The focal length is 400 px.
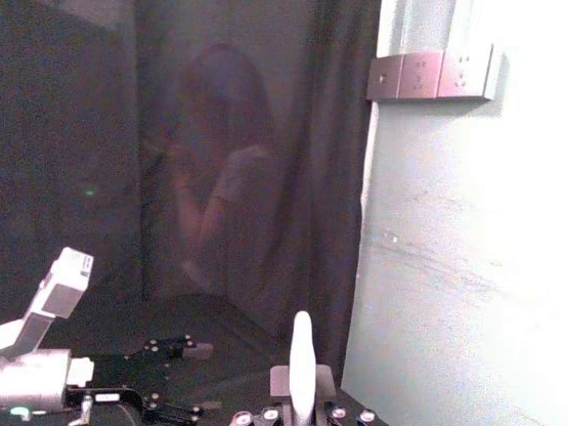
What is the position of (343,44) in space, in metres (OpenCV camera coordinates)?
(0.128, -0.365, 0.888)

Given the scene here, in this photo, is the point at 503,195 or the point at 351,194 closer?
the point at 503,195

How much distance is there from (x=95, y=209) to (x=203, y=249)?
24.4 cm

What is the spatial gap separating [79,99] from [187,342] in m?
0.501

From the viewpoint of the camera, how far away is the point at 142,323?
0.777 meters

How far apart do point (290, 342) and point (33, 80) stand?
2.567ft

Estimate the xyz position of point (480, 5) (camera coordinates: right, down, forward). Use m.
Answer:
(0.354, -0.374, 0.745)

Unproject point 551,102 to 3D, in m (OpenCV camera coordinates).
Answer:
(0.429, -0.177, 0.661)

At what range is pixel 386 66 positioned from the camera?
86.4 centimetres

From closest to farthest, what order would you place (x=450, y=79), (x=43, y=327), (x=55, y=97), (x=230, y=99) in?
(x=43, y=327) < (x=55, y=97) < (x=450, y=79) < (x=230, y=99)

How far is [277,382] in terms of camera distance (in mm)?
142

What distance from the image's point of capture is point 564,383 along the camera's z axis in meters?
0.650

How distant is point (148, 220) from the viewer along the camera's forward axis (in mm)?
836

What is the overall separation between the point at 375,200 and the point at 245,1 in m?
0.505

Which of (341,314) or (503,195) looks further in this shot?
(341,314)

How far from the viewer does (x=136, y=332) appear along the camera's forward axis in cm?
74.3

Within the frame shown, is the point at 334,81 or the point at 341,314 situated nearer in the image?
the point at 334,81

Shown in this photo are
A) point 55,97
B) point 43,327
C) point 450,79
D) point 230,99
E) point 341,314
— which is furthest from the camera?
point 341,314

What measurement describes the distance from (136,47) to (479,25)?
2.049 feet

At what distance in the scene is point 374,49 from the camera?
2.950ft

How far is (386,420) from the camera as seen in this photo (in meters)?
0.931

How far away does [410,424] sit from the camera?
87.8 centimetres

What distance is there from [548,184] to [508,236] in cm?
10.6
